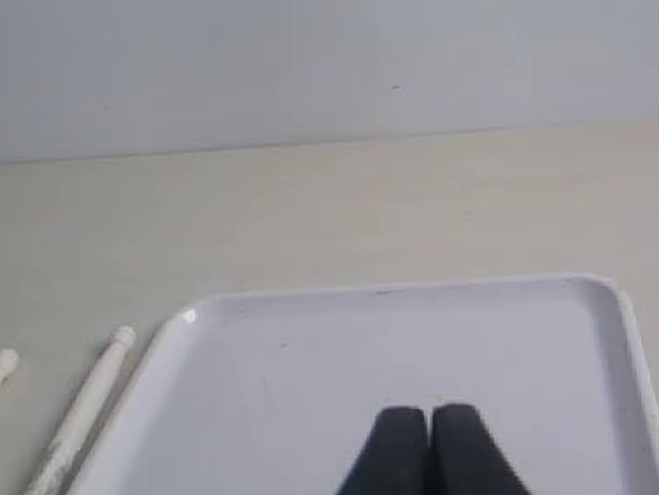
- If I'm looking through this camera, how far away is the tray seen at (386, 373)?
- 44.4 centimetres
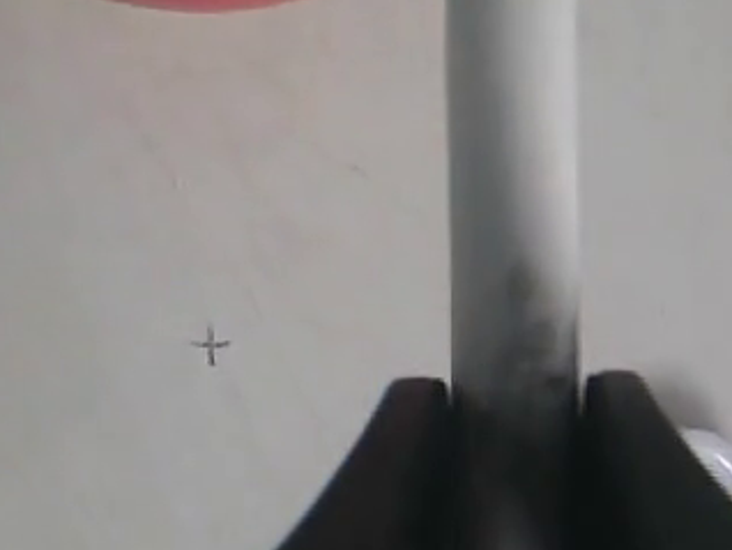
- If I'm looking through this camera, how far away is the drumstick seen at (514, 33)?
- 9.5 centimetres
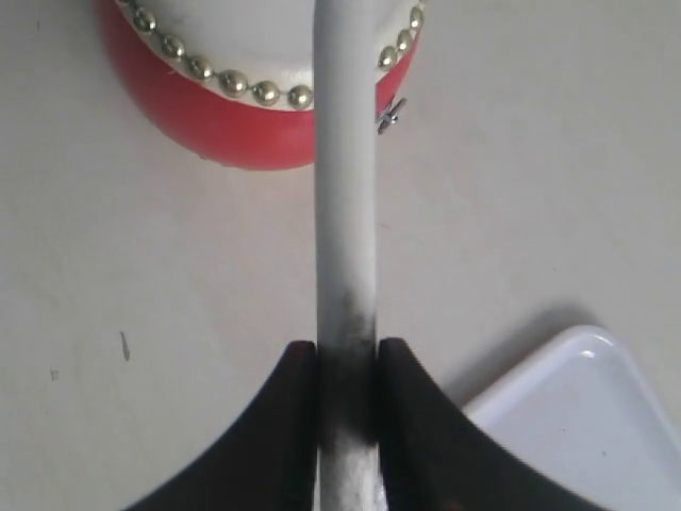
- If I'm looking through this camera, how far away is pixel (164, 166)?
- 28.3 centimetres
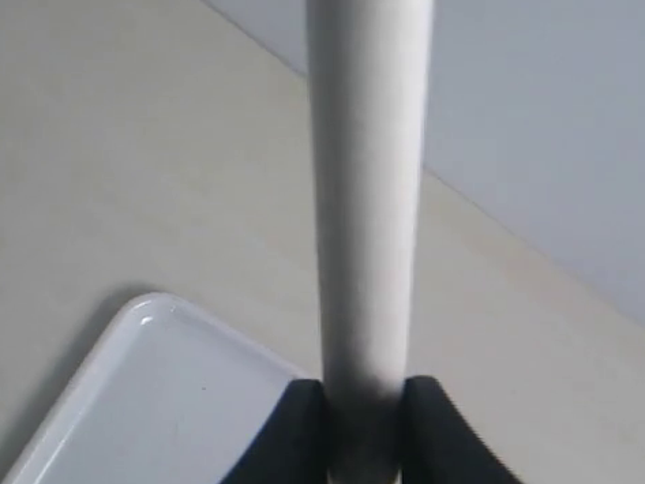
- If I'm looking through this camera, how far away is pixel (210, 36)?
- 58.7 centimetres
